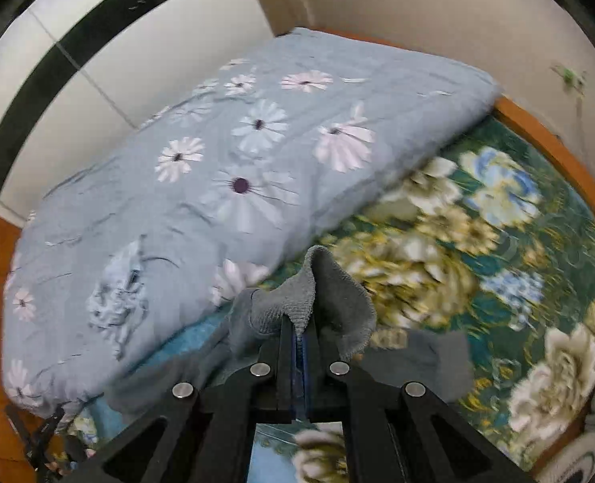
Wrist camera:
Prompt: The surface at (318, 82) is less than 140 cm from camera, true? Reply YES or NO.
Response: YES

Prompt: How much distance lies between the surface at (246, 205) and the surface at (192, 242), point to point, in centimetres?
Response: They're about 13.0 cm apart.

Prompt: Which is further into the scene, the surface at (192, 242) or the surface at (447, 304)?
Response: That's the surface at (192, 242).

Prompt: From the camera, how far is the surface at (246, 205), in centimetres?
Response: Depth: 44.4 cm.

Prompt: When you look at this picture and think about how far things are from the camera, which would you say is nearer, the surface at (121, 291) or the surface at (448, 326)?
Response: the surface at (448, 326)

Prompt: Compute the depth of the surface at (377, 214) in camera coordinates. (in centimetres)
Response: The surface at (377, 214) sits about 42.1 cm away.

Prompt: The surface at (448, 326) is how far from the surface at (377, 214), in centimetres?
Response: I get 22.6 cm.

